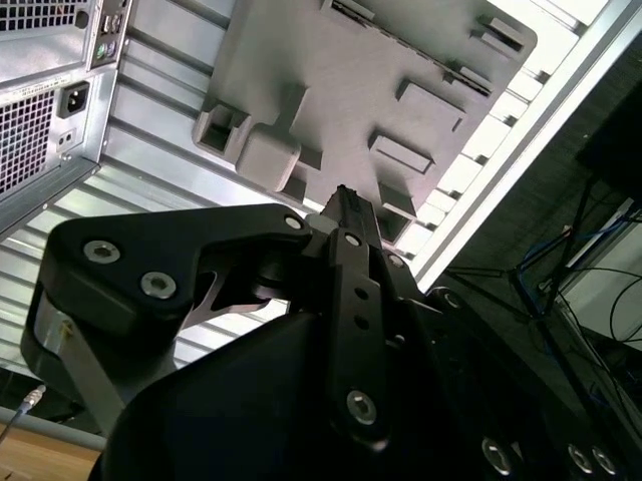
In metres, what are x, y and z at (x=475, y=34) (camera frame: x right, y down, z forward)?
(0.116, -0.152, 0.293)

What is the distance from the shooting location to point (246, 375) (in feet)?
0.22

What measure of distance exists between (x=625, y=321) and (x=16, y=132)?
67.27 inches

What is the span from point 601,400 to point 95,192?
1.30m

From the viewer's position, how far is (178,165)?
0.37 metres

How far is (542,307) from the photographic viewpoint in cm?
111.0

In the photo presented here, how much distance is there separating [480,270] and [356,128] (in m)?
1.19

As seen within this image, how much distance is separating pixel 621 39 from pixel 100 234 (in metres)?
0.39

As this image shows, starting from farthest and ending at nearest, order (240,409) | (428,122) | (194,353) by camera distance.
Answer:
(194,353)
(428,122)
(240,409)

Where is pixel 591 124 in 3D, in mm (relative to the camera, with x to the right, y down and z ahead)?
(788, -330, 1139)

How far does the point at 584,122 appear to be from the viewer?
3.729ft

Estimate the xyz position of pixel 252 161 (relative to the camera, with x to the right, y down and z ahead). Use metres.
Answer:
(-0.036, -0.041, 0.214)

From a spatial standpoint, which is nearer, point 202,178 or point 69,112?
point 69,112

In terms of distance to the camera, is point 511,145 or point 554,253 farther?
point 554,253

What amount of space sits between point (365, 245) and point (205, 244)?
52 mm

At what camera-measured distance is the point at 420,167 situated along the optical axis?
348 millimetres

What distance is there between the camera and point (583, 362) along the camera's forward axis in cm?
113.0

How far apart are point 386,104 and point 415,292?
0.25m

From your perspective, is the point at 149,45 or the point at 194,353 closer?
the point at 149,45

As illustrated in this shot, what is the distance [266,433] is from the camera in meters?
0.06

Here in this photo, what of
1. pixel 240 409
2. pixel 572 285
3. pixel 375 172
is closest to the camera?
pixel 240 409

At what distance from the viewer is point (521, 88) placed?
0.32 metres

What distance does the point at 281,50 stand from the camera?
31.2cm
